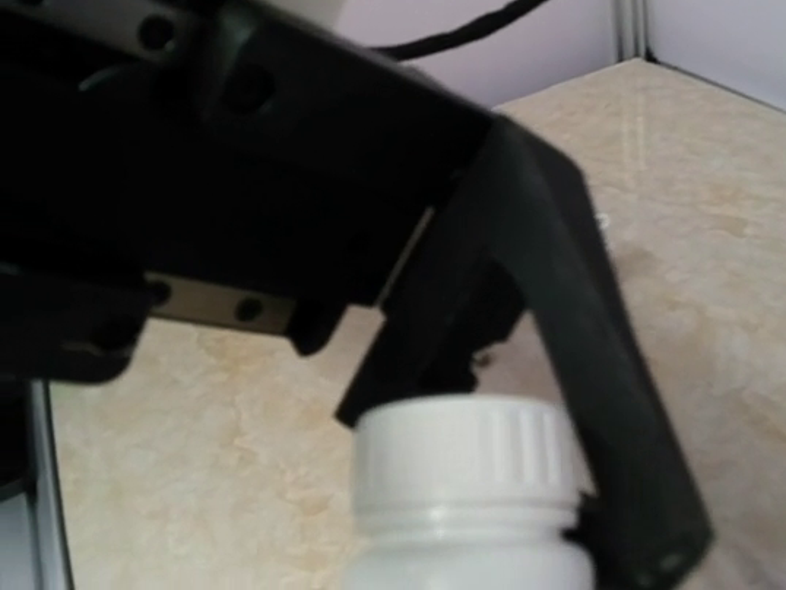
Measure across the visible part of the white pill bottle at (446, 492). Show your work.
Real size: about 2.7 cm
Endpoints: (354, 492), (577, 492)
Size in pixels = 577 - 354 = 223 px
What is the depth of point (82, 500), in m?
0.41
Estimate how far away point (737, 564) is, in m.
0.33
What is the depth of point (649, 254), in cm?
54.4
